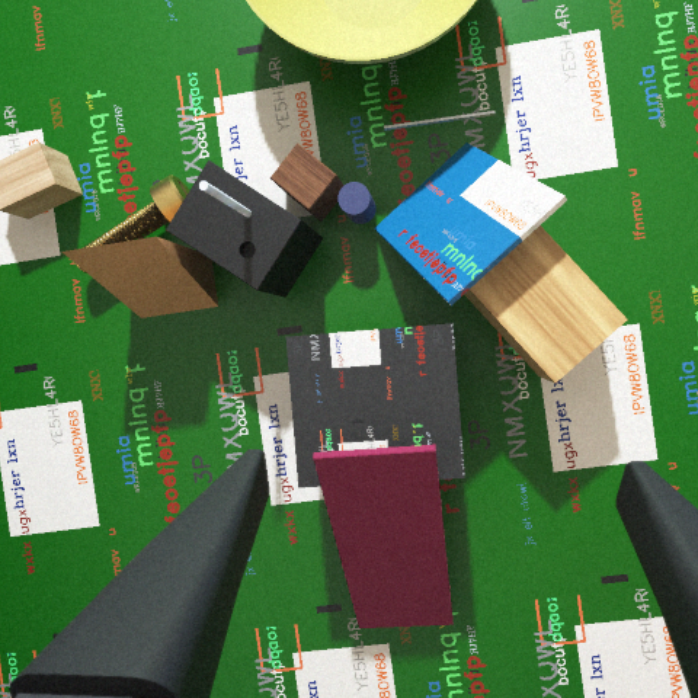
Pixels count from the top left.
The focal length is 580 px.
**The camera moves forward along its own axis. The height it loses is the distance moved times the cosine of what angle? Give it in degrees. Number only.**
9

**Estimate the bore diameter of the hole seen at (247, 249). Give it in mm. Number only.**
9

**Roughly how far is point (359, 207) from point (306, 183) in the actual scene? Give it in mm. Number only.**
34

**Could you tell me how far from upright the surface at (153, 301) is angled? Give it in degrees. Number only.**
25

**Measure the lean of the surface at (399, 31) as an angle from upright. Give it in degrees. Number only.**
53

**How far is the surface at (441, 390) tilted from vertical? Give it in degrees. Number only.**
90

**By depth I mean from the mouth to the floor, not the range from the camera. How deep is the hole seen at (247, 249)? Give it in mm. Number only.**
7

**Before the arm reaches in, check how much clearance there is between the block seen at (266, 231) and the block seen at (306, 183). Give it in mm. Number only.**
8

